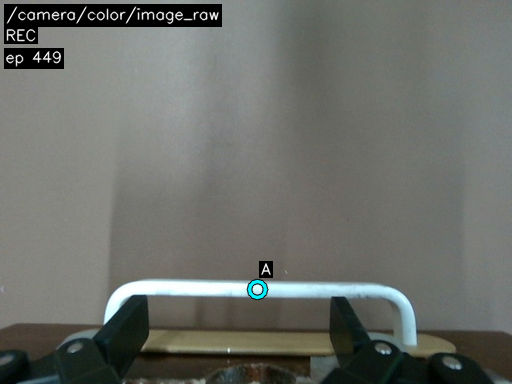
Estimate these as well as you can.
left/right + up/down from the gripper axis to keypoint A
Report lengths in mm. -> 10 to the right, 8 up
